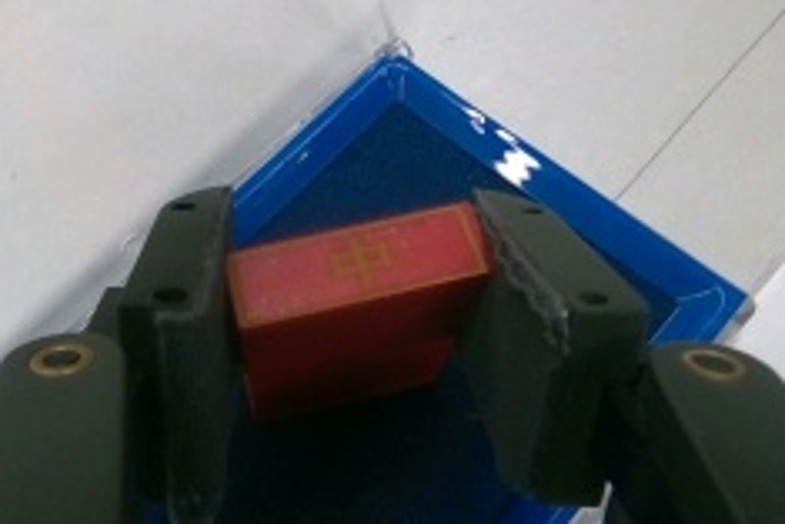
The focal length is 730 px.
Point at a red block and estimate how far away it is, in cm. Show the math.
Location: (359, 305)
Edges: (242, 336), (487, 283)
Size in pixels = sqrt((487 - 242)^2 + (336 - 283)^2) = 251 px
Physical size: about 3.0 cm
Depth = focal length * physical size / size in pixels = 730 * 3.0 / 251 = 8.7 cm
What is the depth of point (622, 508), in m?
0.08
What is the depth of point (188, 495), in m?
0.08
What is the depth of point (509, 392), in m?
0.09
